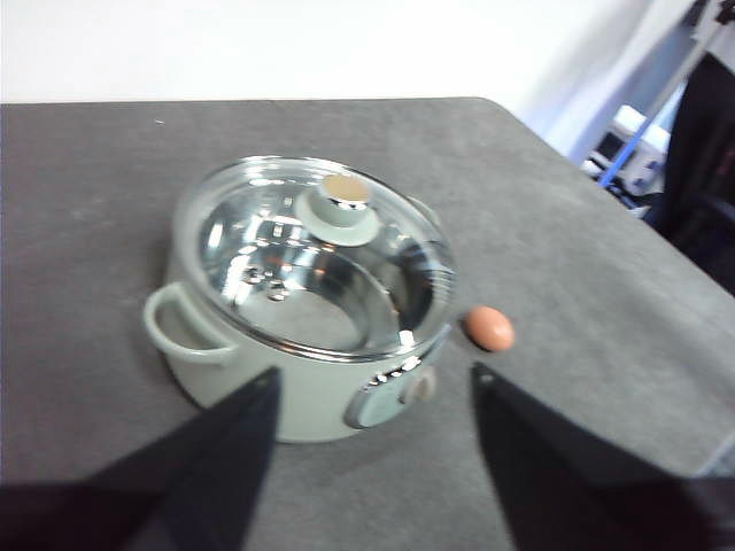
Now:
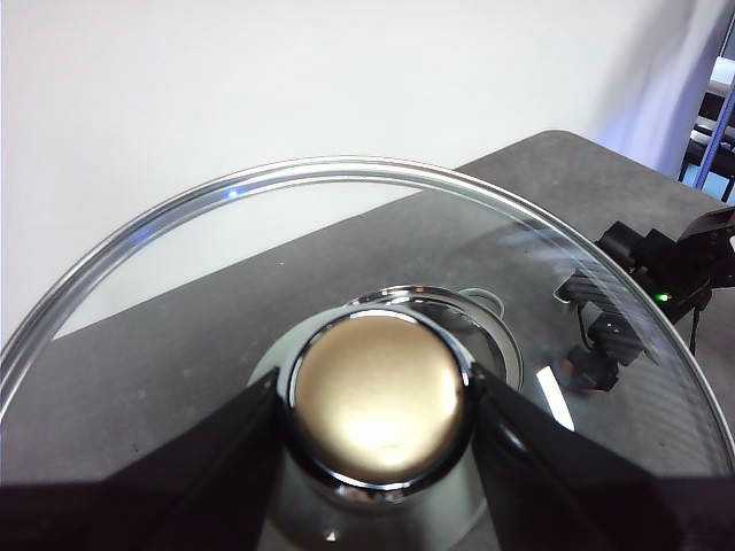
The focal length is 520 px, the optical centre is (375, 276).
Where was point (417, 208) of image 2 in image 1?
[341, 115]
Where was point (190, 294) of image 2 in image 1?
[19, 117]
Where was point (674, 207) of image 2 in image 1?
[587, 200]
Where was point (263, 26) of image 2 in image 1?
out of view
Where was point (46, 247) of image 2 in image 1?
out of view
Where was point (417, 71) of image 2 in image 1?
out of view
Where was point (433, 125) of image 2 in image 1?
[379, 34]
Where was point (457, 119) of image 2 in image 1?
[405, 40]
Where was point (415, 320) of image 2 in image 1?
moved
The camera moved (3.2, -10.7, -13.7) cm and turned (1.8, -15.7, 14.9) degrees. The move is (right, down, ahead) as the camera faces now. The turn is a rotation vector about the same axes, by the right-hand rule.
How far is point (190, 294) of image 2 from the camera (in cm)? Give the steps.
Match in image 1: (19, 117)
Lens distortion: small
With the camera's turn undone = (19, 117) rotated by (-1.8, 15.7, -14.9) degrees = (178, 221)
Parallax in y = 221 - 294 = -73 px
Pixels from centre = 221 - 276 = -55 px
Depth = (focal length × move down - pixels from centre × move ahead) / parallax = (520 × (-10.7) - (-55) × (-13.7)) / (-73) = (-5564 - 753.5) / (-73) = -6317.5 / (-73) = 86.5 cm
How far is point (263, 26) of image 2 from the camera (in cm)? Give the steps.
Match in image 1: out of view, so can't triangulate
Depth by eye ≈ 71.4 cm
